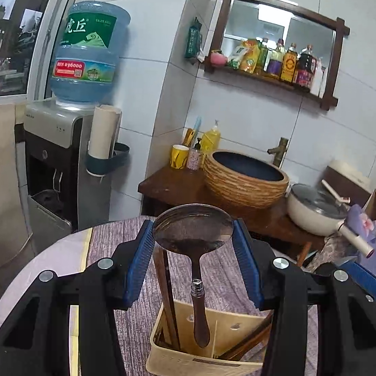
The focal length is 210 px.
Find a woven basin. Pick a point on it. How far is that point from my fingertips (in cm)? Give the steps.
Where the fingertips would meet: at (193, 225), depth ≈ 13.1 cm
Woven basin: at (244, 180), depth ≈ 72.6 cm
Ahead = object depth − fingertip depth = 72.6 − 13.1 = 59.5 cm
Right of the fingertips ≈ 17.8 cm
Down from the fingertips ≈ 0.2 cm
Straight-line distance = √(ahead² + right² + down²) = √(59.5² + 17.8² + 0.2²) = 62.1 cm
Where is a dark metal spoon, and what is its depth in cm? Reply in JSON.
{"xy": [193, 232], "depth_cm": 11.2}
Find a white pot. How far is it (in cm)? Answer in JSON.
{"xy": [314, 213], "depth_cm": 66.0}
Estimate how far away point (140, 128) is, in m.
0.81
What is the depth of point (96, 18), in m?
0.50
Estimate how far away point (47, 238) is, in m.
0.76
